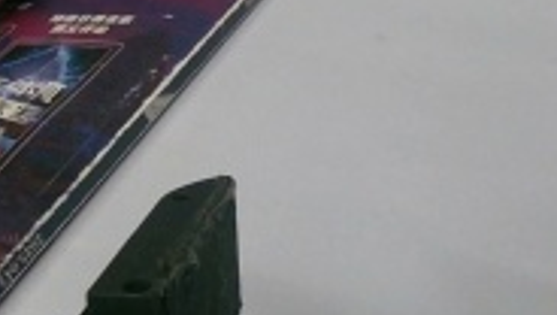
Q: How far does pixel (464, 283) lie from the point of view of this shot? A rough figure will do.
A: Estimated at 15 cm.
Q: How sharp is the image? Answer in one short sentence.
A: The image is low in resolution and somewhat blurry.
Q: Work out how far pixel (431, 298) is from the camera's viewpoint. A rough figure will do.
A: Depth: 15 cm.
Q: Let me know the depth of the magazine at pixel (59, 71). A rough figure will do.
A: Looks like 22 cm.
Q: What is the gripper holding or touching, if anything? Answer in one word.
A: Nothing
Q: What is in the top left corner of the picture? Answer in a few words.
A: A dark printed item, like a magazine
